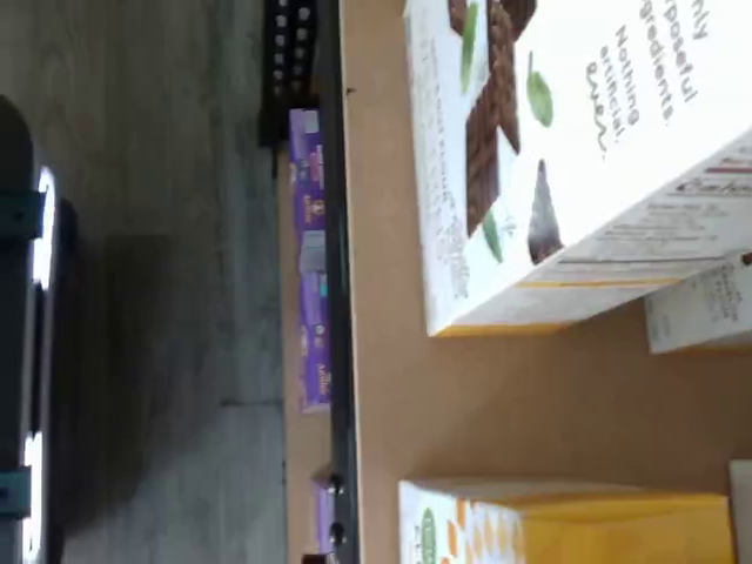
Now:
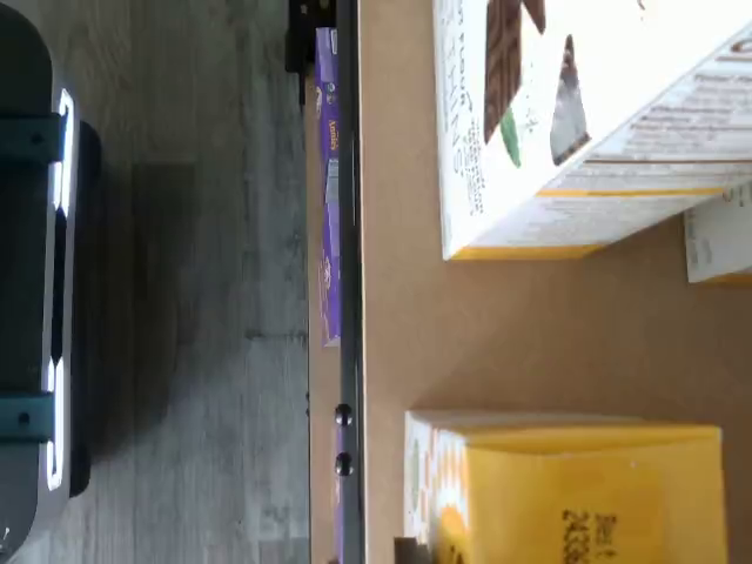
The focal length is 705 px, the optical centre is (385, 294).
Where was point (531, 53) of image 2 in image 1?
[508, 168]
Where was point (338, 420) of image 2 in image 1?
[331, 490]
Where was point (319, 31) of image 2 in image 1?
[292, 112]
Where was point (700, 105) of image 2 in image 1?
[654, 223]
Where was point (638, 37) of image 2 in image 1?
[600, 171]
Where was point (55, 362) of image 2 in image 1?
[33, 437]
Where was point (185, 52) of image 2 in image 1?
[160, 129]
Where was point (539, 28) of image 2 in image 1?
[515, 150]
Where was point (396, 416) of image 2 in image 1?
[389, 485]
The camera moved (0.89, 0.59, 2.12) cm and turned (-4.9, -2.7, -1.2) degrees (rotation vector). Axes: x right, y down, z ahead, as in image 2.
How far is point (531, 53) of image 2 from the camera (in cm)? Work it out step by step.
In image 1: (508, 168)
Lens distortion: small
Corrected for the turn = (508, 168) rotated by (4.9, 2.7, 1.2) degrees = (549, 106)
Shift in y = 106 - 53 = 53 px
Pixels from centre = 106 - 294 = -188 px
Depth = (focal length * move down - pixels from centre * move ahead) / shift = (705 * 0.59 - (-188) * 2.12) / 53 = (415.95 - (-398.56)) / 53 = 814.51 / 53 = 15.4 cm
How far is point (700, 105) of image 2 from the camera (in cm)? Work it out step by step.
In image 1: (654, 223)
Lens distortion: small
Corrected for the turn = (654, 223) rotated by (4.9, 2.7, 1.2) degrees = (699, 166)
Shift in y = 166 - 105 = 61 px
Pixels from centre = 166 - 294 = -128 px
Depth = (focal length * move down - pixels from centre * move ahead) / shift = (705 * 0.59 - (-128) * 2.12) / 61 = (415.95 - (-271.36)) / 61 = 687.31 / 61 = 11.3 cm
